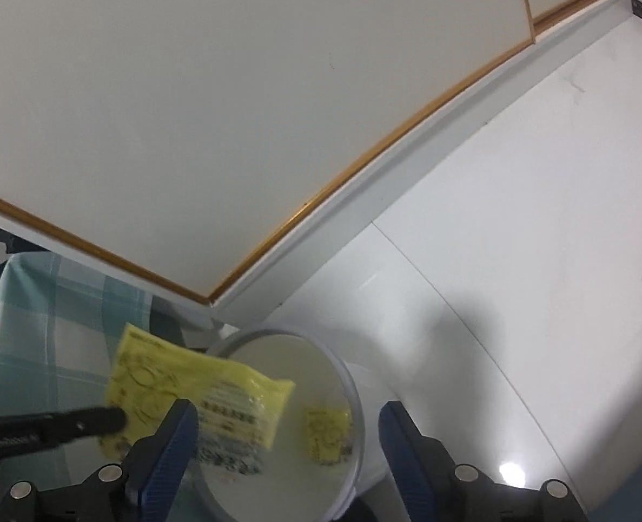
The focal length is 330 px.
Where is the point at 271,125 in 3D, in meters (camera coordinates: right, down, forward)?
(-0.053, -0.159, 0.364)

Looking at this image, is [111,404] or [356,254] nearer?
[111,404]

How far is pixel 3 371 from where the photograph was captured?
190 mm

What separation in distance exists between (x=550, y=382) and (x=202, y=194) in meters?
0.49

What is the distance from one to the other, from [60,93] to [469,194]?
1.820 feet

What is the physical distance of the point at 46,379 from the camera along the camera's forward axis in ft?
0.76

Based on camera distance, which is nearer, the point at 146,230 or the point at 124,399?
the point at 124,399

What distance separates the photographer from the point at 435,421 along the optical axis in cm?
39.0

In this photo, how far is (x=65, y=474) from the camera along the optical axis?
0.18 meters

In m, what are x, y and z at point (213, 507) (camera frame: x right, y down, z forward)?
(-0.098, 0.228, 0.238)

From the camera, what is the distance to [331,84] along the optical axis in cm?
36.2

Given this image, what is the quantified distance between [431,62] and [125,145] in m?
0.40

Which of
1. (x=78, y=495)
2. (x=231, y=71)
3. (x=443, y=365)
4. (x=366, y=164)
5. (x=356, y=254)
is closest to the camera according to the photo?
(x=78, y=495)

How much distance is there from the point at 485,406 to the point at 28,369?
53.1 cm

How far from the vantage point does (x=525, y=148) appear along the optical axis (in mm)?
481

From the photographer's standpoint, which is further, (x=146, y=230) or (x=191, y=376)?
(x=146, y=230)

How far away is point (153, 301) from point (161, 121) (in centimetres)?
29.1

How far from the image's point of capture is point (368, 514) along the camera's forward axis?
0.35m

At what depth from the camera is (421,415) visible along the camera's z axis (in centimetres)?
40.2

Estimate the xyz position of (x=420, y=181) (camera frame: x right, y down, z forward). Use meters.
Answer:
(0.172, -0.142, 0.553)

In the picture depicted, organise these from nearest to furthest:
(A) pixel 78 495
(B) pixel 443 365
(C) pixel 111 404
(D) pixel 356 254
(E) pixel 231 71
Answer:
(A) pixel 78 495
(C) pixel 111 404
(E) pixel 231 71
(B) pixel 443 365
(D) pixel 356 254

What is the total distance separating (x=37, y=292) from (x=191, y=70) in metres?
0.31

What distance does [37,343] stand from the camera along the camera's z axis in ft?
0.82
